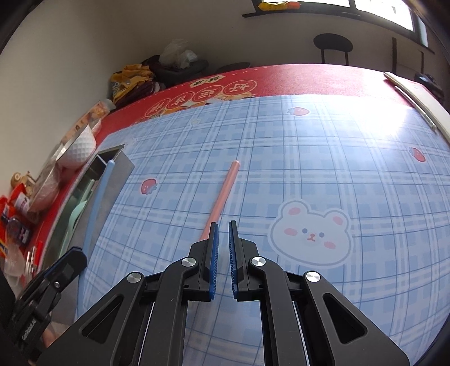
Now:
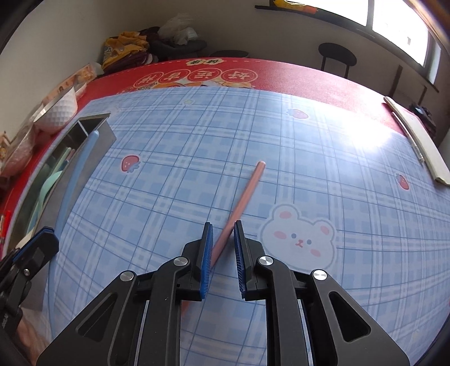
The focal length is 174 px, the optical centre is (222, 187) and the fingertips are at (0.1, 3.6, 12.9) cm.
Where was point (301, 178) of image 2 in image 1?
[308, 173]
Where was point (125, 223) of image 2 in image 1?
[147, 239]
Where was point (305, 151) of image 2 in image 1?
[309, 145]
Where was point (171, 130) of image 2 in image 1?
[182, 151]
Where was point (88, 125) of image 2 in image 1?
[106, 157]
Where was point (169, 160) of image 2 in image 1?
[182, 178]
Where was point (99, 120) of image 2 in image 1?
[115, 151]
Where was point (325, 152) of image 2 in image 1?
[330, 142]
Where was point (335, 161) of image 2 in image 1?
[341, 149]
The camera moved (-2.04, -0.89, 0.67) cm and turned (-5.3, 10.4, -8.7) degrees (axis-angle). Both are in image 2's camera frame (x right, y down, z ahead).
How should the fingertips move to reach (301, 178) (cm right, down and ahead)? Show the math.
Match in image 1: (308, 173)
Lens distortion: small
Corrected for the turn = (308, 173) rotated by (5.3, -10.4, 8.7) degrees = (274, 168)
Parallax in x = 274 - 301 = -27 px
Pixels from centre = 274 - 222 = 52 px
Depth = (focal length · move right - pixels from centre · move ahead) / parallax = (174 · (-2.04) - 52 · 0.67) / (-27) = (-354.96 - 34.84) / (-27) = -389.8 / (-27) = 14.4 cm
Right of the camera ≈ 7.1 cm
Down from the camera ≈ -0.8 cm
From the fingertips = (right, down, depth) - fingertips = (7.1, -0.8, 14.4) - (0.1, 3.6, 12.9) = (7.0, -4.4, 1.5) cm
Between the fingers? no
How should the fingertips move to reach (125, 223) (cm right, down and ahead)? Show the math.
Match in image 1: (147, 239)
Lens distortion: too large to triangulate
Depth ≈ 13.9 cm
Right of the camera ≈ -8.8 cm
Down from the camera ≈ 3.3 cm
From the fingertips = (right, down, depth) - fingertips = (-8.8, 3.3, 13.9) - (0.1, 3.6, 12.9) = (-8.9, -0.3, 1.0) cm
Between the fingers? no
